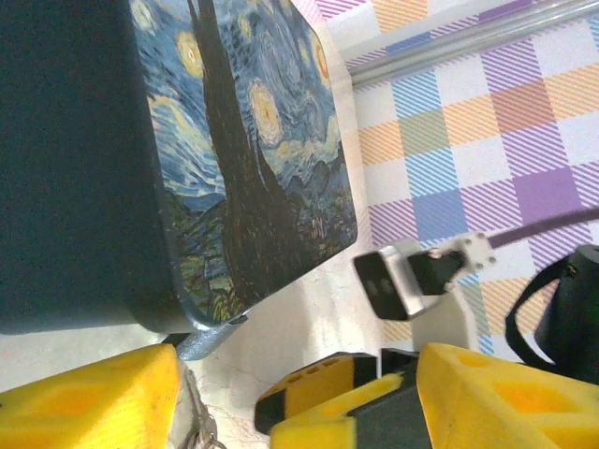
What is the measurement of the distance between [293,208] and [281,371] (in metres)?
0.17

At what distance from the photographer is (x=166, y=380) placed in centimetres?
8.6

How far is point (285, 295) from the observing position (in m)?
0.29

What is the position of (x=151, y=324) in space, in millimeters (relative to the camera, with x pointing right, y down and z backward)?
(-31, 21, -78)

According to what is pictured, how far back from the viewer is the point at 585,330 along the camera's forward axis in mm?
178

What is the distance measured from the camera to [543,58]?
0.67 m

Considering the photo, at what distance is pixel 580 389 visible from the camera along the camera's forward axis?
67 mm

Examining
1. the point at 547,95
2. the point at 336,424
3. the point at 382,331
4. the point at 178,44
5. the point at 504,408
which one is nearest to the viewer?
the point at 504,408

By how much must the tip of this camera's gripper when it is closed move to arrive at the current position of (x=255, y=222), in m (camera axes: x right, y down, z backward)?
(-0.012, -0.036, -0.013)

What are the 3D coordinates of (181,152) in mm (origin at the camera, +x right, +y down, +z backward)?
(-24, -16, -79)

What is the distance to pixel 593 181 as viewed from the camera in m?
0.60

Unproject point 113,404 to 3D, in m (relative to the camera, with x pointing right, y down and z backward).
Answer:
(-0.031, 0.031, -0.063)

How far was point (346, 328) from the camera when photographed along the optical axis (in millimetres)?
424

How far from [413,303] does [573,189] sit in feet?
1.94

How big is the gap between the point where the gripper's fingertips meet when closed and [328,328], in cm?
28.7

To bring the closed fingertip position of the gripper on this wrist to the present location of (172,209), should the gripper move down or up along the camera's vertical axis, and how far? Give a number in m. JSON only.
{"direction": "up", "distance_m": 0.039}

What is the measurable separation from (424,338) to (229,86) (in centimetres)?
16.1

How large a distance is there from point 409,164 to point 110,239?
723 millimetres

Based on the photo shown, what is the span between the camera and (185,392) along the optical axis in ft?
0.56

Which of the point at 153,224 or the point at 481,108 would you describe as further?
the point at 481,108

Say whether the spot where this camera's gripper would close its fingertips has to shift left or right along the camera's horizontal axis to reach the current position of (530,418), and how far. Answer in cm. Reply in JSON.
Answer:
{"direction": "right", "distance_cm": 3.7}

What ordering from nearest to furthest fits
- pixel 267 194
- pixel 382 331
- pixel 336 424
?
pixel 267 194 < pixel 336 424 < pixel 382 331

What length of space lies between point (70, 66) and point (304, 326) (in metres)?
0.27

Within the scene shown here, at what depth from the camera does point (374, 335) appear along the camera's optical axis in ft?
1.80

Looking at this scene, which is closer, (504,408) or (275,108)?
(504,408)

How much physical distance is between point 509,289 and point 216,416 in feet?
1.92
